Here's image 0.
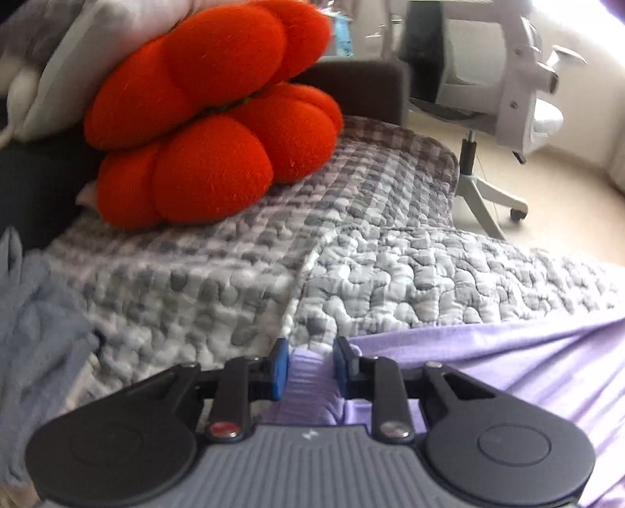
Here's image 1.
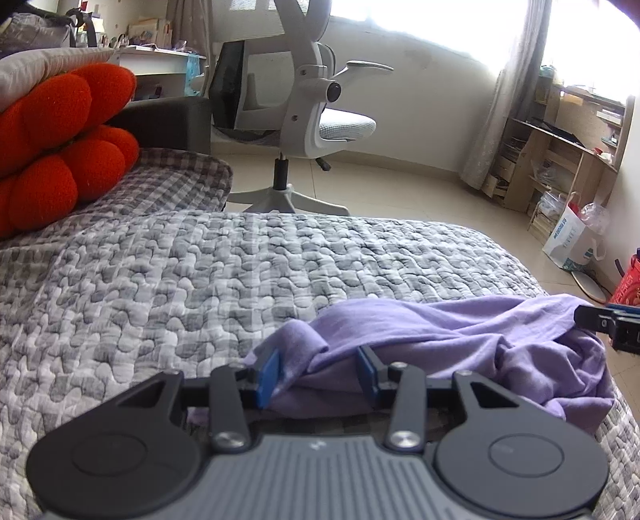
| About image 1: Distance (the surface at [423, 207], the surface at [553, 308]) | 147.9cm |
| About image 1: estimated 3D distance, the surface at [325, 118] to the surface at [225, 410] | 81.2cm |
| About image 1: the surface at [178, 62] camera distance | 111.6cm |
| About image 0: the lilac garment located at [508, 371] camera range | 13.6cm |
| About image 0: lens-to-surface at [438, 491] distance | 3.9cm |
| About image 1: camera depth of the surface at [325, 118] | 72.7cm |
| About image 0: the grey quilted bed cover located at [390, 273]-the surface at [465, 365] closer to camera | The surface at [465, 365] |
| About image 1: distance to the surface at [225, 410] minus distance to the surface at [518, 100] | -154.9cm |
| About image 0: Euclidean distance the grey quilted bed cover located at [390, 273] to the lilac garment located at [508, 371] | 10.3cm |
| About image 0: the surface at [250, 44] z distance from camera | 20.3cm |
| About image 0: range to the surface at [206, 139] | 26.4cm |
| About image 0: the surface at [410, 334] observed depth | 15.8cm |
